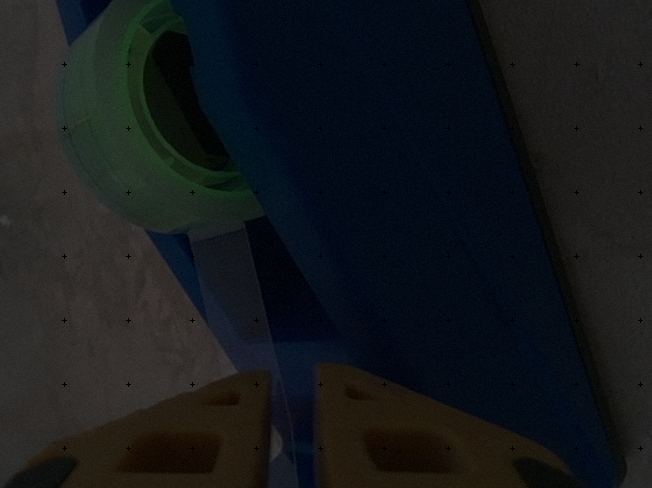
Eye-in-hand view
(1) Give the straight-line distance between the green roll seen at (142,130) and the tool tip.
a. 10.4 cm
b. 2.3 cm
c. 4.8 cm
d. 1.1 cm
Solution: c.
